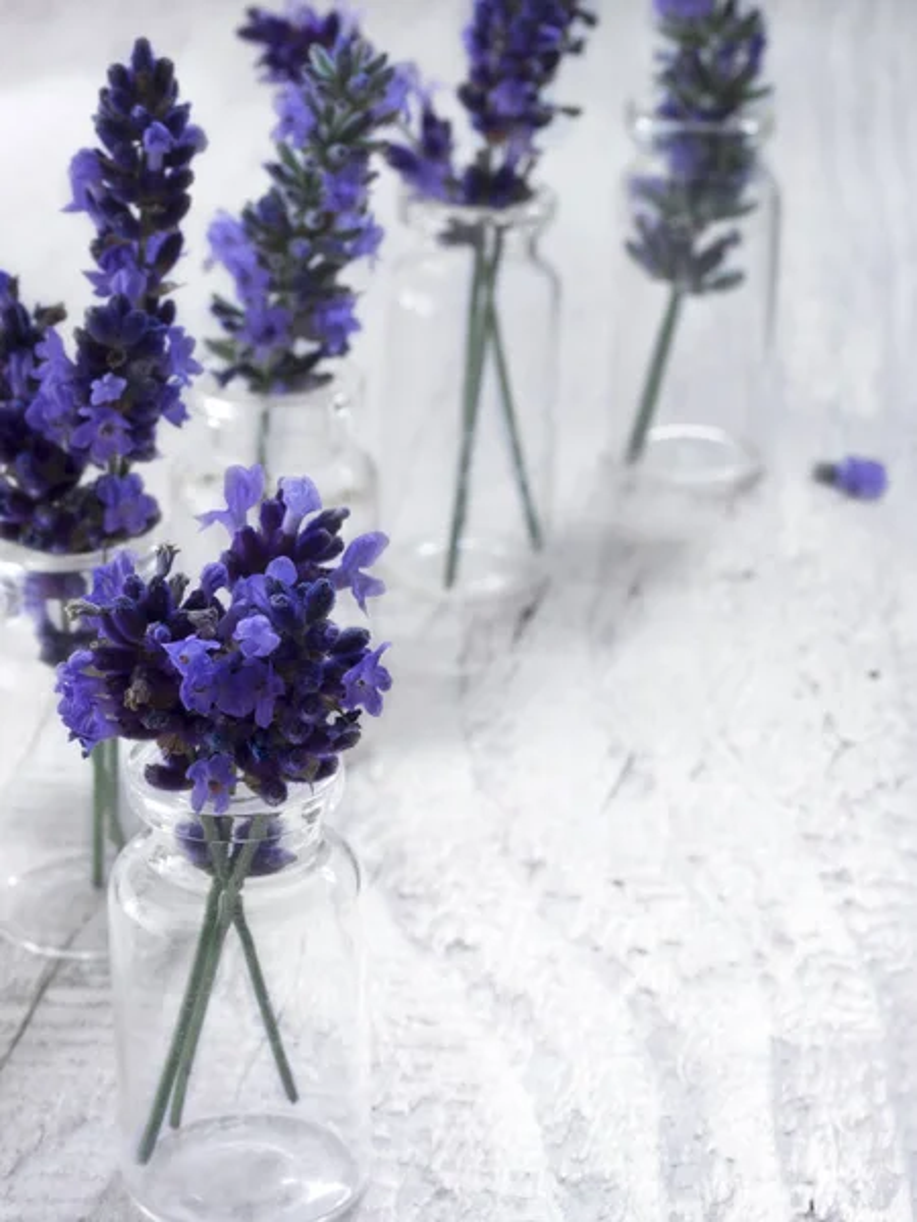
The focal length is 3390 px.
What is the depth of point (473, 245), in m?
0.61
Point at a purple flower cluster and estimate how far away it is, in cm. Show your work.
Pixel: (306, 223)
Edges: (257, 390), (359, 35)
Apparent size = sqrt((359 - 257)^2 + (390 - 35)^2) = 369 px
True size ≈ 5.9 cm
Depth = focal length * true size / apparent size = 3390 * 5.9 / 369 = 54.2 cm
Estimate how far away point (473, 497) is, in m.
0.65
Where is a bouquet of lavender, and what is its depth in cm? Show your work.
Pixel: (229, 705)
Edges: (149, 1157), (259, 473)
Apparent size = sqrt((259 - 149)^2 + (1157 - 473)^2) = 693 px
True size ≈ 8.8 cm
Depth = focal length * true size / apparent size = 3390 * 8.8 / 693 = 43.0 cm
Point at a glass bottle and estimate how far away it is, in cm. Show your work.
Pixel: (469, 424)
Edges: (453, 669), (481, 208)
Apparent size = sqrt((481 - 453)^2 + (669 - 208)^2) = 462 px
True size ≈ 8.7 cm
Depth = focal length * true size / apparent size = 3390 * 8.7 / 462 = 63.8 cm
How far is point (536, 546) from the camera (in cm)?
65.2
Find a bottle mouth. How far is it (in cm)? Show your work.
Pixel: (237, 811)
Edges: (127, 793), (327, 815)
Apparent size = sqrt((327 - 127)^2 + (815 - 793)^2) = 201 px
True size ≈ 2.7 cm
Depth = focal length * true size / apparent size = 3390 * 2.7 / 201 = 45.5 cm
